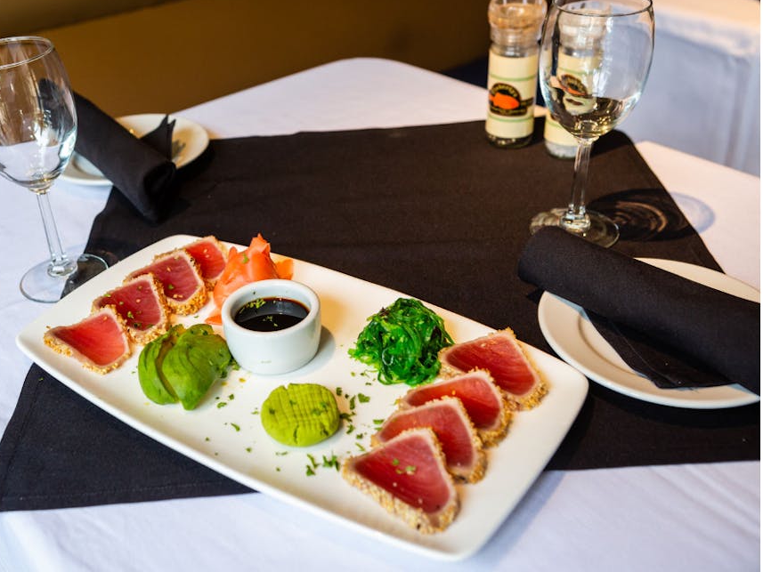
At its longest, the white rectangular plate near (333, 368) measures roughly 33.9cm.
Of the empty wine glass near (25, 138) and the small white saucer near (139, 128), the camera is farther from the small white saucer.
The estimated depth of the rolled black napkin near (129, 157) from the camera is 97.8cm.
